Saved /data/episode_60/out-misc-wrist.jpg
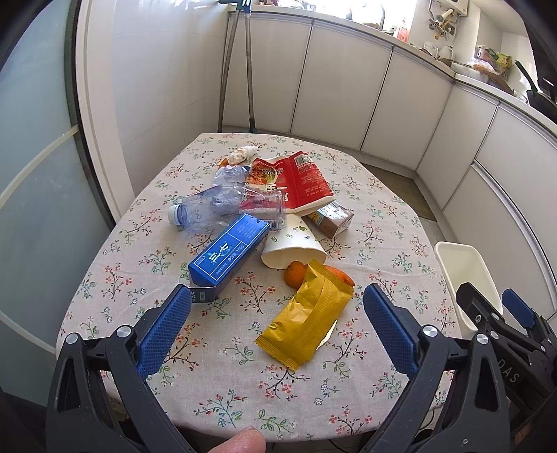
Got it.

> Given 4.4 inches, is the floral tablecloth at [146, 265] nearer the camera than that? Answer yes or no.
No
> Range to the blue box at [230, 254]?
9.2 inches
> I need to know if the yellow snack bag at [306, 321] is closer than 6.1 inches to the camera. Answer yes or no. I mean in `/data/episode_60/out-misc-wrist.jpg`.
No
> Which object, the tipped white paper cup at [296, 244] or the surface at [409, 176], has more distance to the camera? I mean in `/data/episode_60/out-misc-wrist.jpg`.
The surface at [409, 176]
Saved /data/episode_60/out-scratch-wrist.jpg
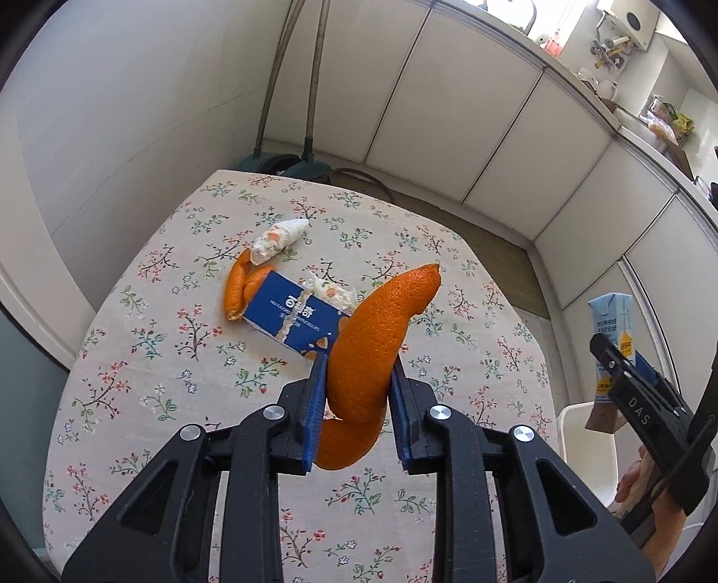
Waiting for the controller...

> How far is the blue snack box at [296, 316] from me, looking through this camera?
10.0 inches
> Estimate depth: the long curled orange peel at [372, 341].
4.1 inches
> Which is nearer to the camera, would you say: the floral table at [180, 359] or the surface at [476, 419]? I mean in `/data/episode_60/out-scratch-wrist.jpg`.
The floral table at [180, 359]
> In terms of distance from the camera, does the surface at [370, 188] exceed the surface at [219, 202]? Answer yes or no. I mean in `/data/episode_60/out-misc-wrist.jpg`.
Yes
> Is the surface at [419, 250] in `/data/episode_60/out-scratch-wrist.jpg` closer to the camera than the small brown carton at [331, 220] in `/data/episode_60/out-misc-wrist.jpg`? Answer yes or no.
No
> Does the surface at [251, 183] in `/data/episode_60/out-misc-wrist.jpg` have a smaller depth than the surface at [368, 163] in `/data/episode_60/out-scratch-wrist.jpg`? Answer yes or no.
Yes
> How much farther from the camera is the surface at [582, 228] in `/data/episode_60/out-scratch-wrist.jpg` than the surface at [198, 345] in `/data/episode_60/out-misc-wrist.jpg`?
21.8 inches
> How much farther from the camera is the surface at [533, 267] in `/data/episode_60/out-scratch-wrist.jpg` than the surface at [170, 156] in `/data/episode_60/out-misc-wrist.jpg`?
16.0 inches
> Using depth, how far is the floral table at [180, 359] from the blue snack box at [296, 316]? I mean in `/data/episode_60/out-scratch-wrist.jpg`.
4.8 inches
